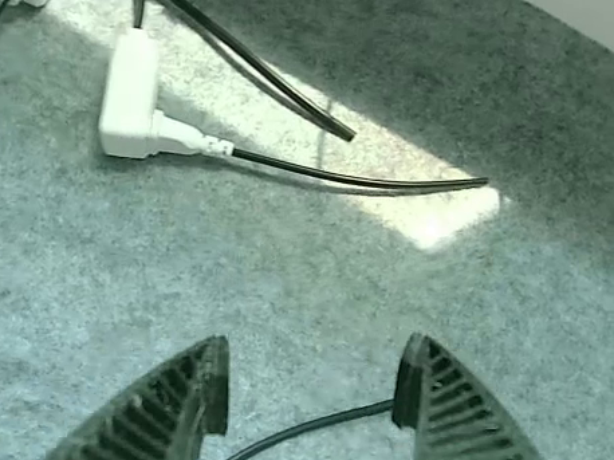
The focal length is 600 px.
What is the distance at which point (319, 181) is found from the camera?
291 millimetres

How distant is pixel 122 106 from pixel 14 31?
0.081m

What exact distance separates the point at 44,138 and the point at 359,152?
14.9cm

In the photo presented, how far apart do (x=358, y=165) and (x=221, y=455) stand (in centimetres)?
14.7

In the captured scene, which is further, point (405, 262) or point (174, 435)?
point (405, 262)

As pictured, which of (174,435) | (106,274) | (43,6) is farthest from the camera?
(43,6)

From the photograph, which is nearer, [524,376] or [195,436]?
[195,436]

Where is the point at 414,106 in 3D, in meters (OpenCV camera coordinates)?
(0.054, -0.062, 0.308)

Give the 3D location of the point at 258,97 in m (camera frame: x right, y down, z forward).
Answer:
(-0.024, -0.065, 0.297)

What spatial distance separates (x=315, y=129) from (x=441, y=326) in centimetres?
11.1

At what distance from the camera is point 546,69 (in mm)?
325

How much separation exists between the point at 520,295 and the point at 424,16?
150 mm

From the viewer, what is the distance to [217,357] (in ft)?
0.399

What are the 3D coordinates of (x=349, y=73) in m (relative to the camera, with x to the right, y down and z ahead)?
(0.021, -0.079, 0.308)

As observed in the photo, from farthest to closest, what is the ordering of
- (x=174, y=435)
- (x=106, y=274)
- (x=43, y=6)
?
1. (x=43, y=6)
2. (x=106, y=274)
3. (x=174, y=435)

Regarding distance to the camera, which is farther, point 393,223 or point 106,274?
point 393,223

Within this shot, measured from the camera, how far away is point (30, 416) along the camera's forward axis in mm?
246

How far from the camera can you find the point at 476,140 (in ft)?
1.013

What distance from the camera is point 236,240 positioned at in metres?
0.278

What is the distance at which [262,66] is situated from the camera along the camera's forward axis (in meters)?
0.290

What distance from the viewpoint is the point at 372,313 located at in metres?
0.279

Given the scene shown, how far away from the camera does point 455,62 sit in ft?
1.042

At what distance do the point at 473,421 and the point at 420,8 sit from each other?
268 millimetres
